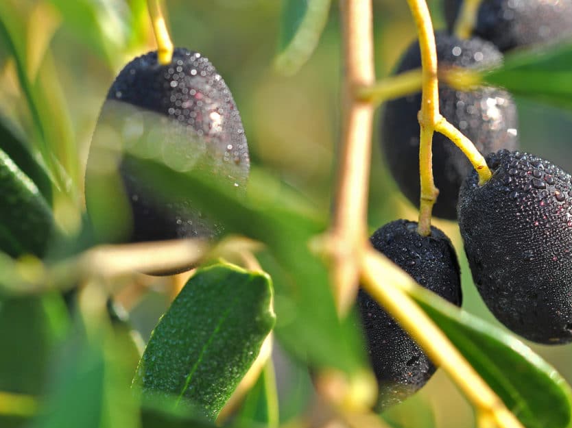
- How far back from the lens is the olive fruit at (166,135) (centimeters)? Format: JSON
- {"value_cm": 13.8}
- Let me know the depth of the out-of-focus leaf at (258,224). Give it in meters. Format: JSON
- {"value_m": 0.116}
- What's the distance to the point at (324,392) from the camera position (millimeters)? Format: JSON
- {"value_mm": 116}
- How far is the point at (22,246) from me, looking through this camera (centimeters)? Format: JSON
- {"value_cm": 17.1}
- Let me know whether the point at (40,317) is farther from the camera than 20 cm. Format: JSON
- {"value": false}
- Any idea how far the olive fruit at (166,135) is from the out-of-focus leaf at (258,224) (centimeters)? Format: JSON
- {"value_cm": 2.7}
